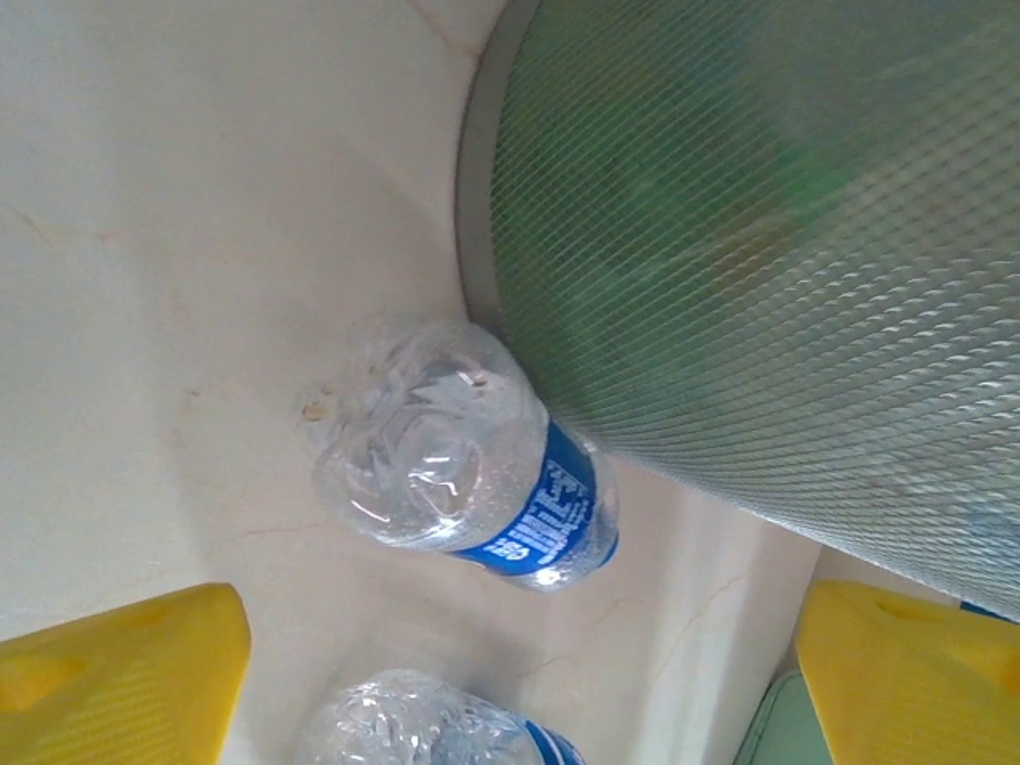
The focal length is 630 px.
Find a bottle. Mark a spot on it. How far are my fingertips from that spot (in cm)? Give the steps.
Where the fingertips would meet: pixel (521, 614), depth ≈ 9.4 cm
Bottle: pixel (443, 458), depth ≈ 14.7 cm
Forward = object depth - fingertip depth = 14.7 - 9.4 = 5.3 cm
Right of the fingertips ≈ -1.7 cm
Down from the fingertips ≈ -1.7 cm
Straight-line distance = √(forward² + right² + down²) = √(5.3² + (-1.7)² + (-1.7)²) = 5.8 cm
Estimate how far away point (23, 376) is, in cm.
13.2
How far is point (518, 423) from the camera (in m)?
0.16
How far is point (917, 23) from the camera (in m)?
0.12
